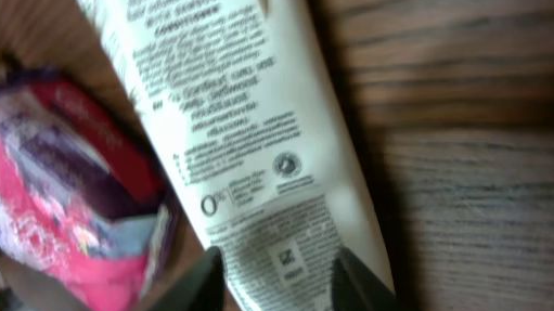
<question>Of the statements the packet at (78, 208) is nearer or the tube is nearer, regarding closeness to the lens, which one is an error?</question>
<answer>The packet is nearer.</answer>
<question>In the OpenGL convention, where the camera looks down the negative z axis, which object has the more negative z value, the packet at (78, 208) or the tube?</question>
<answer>The packet.</answer>
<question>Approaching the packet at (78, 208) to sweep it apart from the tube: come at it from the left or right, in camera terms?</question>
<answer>Right.</answer>
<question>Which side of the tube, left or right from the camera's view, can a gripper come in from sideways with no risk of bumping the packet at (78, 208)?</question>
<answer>Right.</answer>
